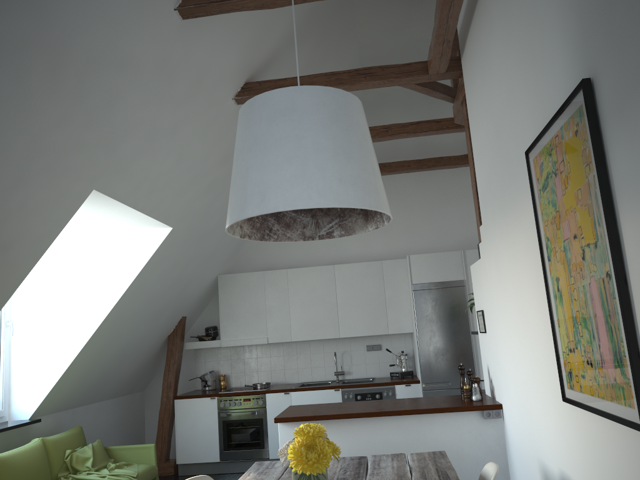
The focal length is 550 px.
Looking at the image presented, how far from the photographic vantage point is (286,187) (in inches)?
79.5

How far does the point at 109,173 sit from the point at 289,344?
410 cm

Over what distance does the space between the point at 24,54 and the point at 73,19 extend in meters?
0.30

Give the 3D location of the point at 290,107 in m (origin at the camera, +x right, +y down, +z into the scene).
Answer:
(-0.11, -0.51, 2.12)

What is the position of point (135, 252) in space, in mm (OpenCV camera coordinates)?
(-1717, 113, 5154)

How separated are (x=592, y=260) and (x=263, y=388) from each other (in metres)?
5.34

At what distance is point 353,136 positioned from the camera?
216 cm

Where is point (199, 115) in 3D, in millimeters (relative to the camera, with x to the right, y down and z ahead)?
(-945, -970, 4332)

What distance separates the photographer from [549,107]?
7.87 feet

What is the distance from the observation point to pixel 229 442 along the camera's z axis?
647 centimetres

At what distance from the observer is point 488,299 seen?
416 centimetres

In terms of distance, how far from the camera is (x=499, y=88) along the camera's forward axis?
3243mm

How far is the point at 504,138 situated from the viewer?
10.6 feet

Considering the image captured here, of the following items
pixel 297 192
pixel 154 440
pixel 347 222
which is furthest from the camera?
pixel 154 440

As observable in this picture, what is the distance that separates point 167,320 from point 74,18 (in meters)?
4.34

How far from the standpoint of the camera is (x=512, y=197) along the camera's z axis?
317 centimetres

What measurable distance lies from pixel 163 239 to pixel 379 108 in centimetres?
388

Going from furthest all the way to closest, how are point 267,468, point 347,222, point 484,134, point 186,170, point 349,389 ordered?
1. point 349,389
2. point 186,170
3. point 484,134
4. point 267,468
5. point 347,222

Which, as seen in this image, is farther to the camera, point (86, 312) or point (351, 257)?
point (351, 257)

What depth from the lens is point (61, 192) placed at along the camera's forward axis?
348 cm

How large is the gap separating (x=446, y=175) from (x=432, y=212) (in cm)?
55

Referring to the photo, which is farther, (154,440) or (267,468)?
(154,440)

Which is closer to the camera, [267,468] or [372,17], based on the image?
[267,468]
